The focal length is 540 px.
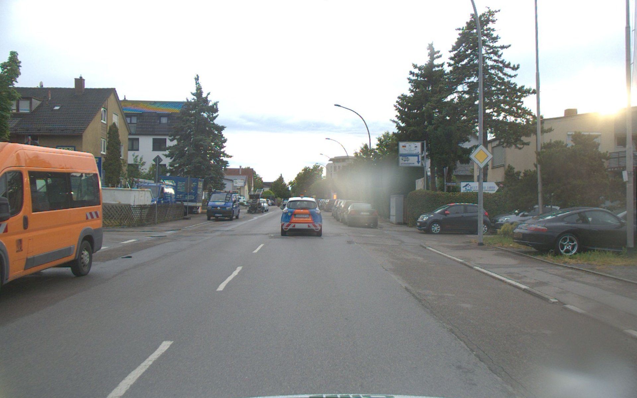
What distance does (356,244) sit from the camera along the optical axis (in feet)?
60.8

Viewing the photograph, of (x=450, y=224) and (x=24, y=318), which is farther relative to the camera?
(x=450, y=224)

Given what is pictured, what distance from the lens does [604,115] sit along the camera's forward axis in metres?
34.6

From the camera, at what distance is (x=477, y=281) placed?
1041cm

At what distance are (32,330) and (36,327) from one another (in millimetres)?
63

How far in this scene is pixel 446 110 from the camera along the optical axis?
104ft

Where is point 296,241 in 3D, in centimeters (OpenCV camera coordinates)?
(-98, 155, 1898)

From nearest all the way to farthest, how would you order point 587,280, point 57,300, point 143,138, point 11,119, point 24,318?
1. point 24,318
2. point 57,300
3. point 587,280
4. point 11,119
5. point 143,138

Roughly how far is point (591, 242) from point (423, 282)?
6.65m

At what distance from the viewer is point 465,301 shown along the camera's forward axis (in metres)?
8.34

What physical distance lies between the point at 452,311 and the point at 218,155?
150ft

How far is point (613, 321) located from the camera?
6996 millimetres

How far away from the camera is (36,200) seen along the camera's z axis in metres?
9.14

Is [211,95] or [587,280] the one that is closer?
[587,280]

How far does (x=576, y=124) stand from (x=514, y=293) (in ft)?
94.9

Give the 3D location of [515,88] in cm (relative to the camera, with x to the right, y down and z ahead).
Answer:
(1113, -596, 3113)

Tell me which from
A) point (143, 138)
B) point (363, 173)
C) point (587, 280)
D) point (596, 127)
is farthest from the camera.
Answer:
point (143, 138)

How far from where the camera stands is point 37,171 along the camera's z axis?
9216 mm

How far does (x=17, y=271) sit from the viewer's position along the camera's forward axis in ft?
27.9

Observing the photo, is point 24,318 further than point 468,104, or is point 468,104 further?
point 468,104

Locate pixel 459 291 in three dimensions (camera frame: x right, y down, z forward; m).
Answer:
(2.34, 1.57, 9.25)

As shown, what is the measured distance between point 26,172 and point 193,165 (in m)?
41.5

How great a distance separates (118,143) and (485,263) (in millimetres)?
39553
